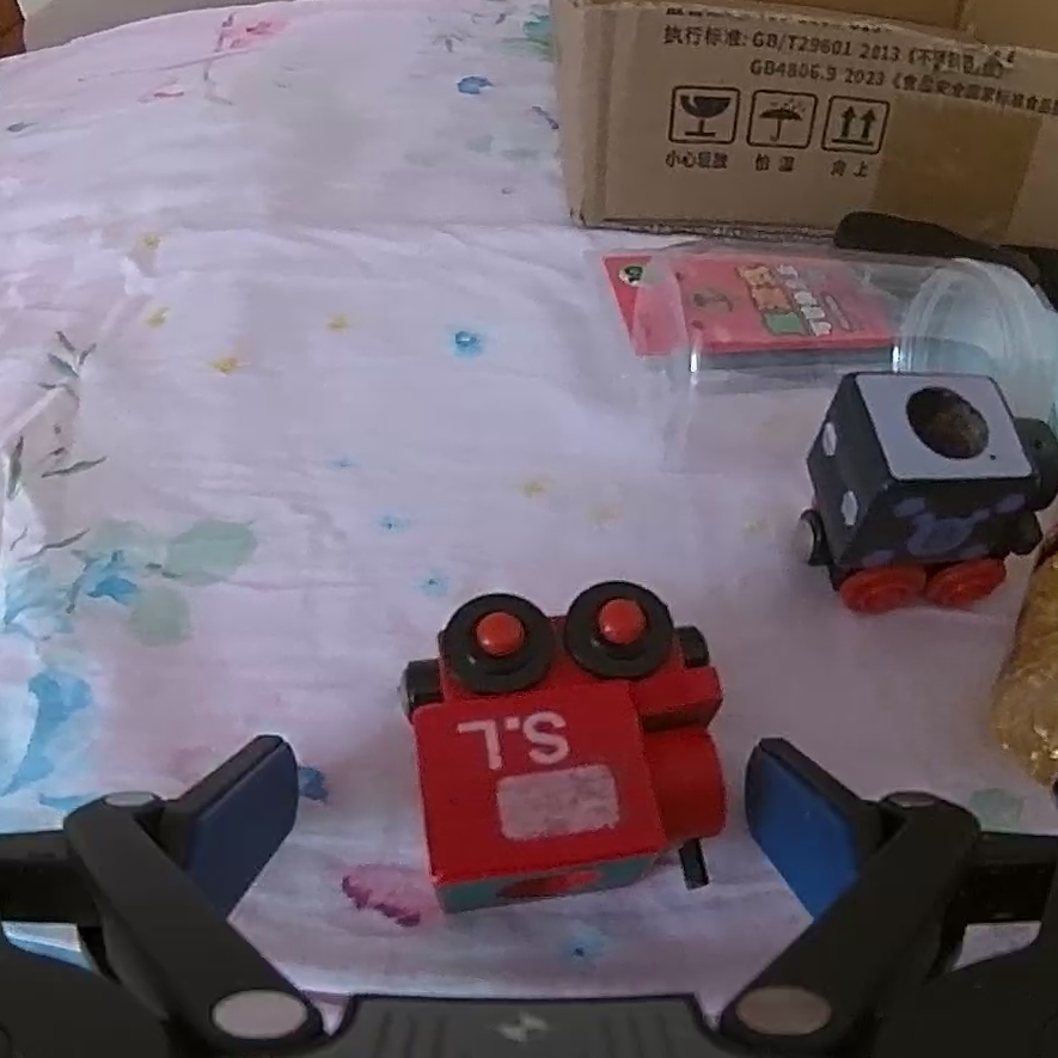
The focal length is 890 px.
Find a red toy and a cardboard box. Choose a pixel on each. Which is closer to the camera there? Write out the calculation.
Red toy: pixel (568, 760), depth ≈ 12.9 cm
Cardboard box: pixel (760, 65), depth ≈ 22.1 cm
Compare the depths: 12.9 < 22.1
Closer to the camera: red toy
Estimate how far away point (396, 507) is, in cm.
19.9
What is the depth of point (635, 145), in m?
0.24
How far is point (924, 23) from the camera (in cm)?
41.0
